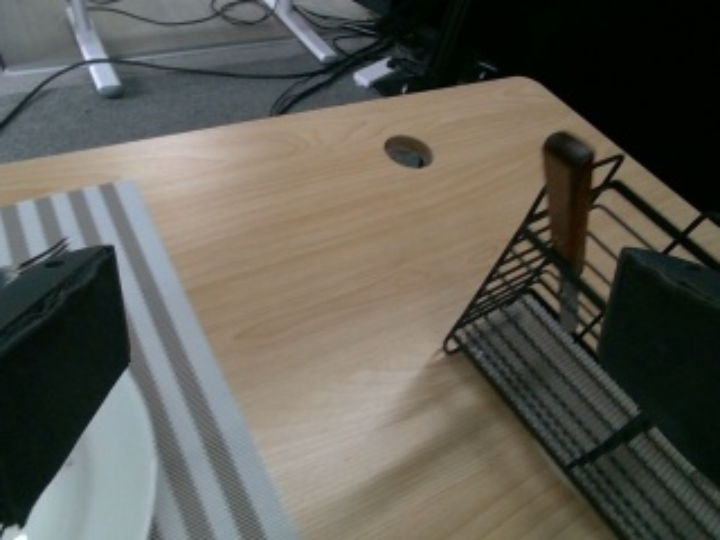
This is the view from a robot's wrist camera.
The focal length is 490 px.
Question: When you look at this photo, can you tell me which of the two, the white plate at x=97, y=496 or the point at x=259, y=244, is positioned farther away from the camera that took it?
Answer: the point at x=259, y=244

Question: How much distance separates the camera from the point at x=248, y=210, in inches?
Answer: 15.3 in

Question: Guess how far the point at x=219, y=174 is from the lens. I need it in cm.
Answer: 40.7 cm

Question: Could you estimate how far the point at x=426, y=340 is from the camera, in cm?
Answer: 34.3 cm

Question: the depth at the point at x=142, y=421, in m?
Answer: 0.233 m

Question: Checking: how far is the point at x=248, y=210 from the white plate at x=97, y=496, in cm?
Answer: 23.1 cm

